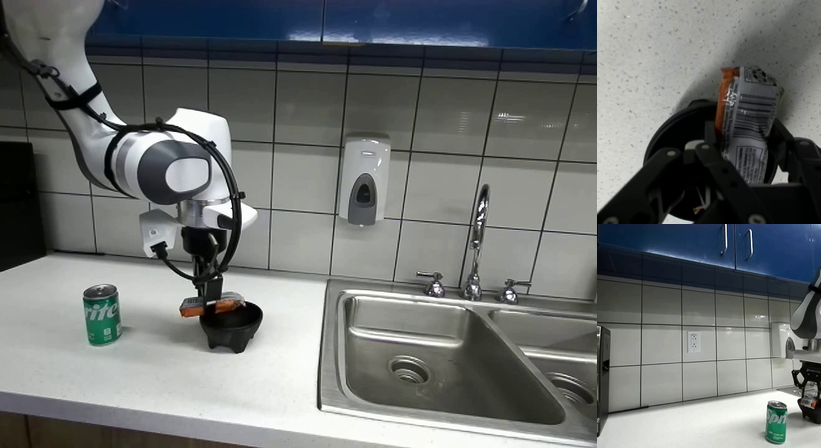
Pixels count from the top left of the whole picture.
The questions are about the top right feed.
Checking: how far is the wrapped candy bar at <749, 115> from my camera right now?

About 0.148 m.

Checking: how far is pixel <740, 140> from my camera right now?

About 0.153 m.

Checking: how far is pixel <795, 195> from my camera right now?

About 0.091 m.

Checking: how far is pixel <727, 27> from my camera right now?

About 0.218 m.

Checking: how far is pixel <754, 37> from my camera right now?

About 0.227 m.

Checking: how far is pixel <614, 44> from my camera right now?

About 0.203 m.

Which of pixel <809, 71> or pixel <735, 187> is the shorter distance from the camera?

Pixel <735, 187>.

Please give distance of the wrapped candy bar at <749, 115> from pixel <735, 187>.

About 0.068 m.

